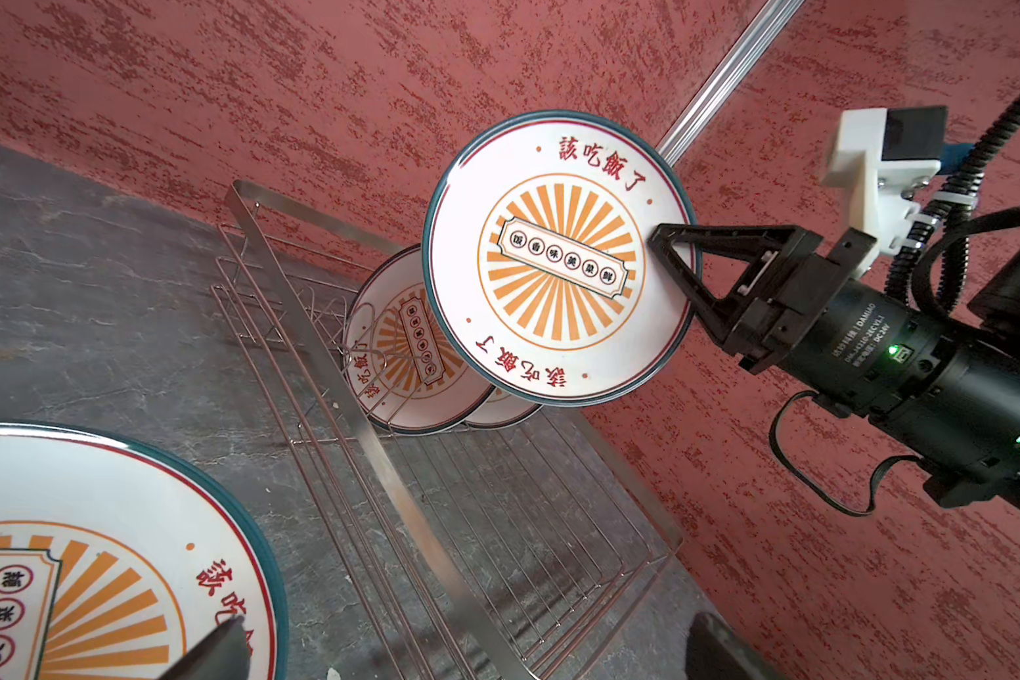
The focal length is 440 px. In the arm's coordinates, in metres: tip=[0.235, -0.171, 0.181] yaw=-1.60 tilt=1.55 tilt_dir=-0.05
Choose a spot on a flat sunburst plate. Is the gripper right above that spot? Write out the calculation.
Flat sunburst plate: pixel (12, 542)
Where the gripper would land: below the image
Error right in the image ≈ -0.123 m
Error up in the image ≈ 0.082 m
Image right, in the arm's axes = (cos(yaw), sin(yaw)) = (cos(-1.60), sin(-1.60)) = (-0.029, -1.000)
Image up, in the arm's axes = (-sin(yaw), cos(yaw)) = (1.000, -0.029)
Move = error right × image right + error up × image up = -0.123 × (-0.029, -1.000) + 0.082 × (1.000, -0.029) = (0.086, 0.121) m
Target = tip + move = (0.235, -0.171) + (0.086, 0.121) = (0.321, -0.050) m
Distance to move = √(0.086² + 0.121²) = 0.148 m
Lined up (within 0.02 m)? 0.148 ≥ 0.02, so no
